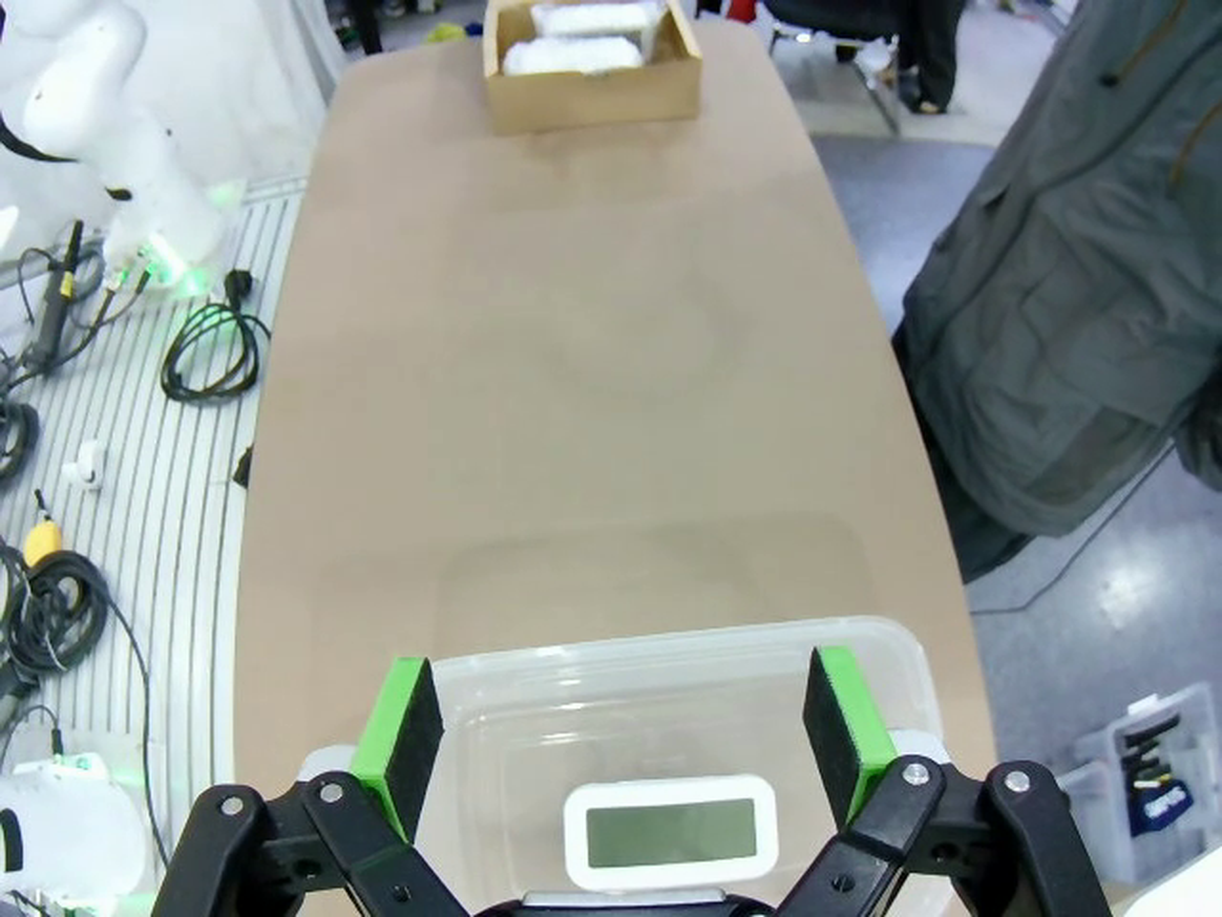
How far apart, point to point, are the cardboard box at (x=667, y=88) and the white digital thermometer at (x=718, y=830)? The distance separating the cardboard box at (x=667, y=88) and the white digital thermometer at (x=718, y=830) is roughly 73.4 cm.
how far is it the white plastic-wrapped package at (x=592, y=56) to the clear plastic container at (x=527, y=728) From the white plastic-wrapped package at (x=592, y=56) to the clear plastic container at (x=527, y=728) it is 70.0 cm.
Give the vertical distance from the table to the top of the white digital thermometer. Measured up from the table, the highest point of the white digital thermometer is at 5.3 cm.
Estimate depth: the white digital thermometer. The range from the camera to the white digital thermometer is 40.2 cm.
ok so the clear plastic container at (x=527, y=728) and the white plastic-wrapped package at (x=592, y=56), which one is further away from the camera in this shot Between the clear plastic container at (x=527, y=728) and the white plastic-wrapped package at (x=592, y=56), the greater distance from the camera belongs to the white plastic-wrapped package.
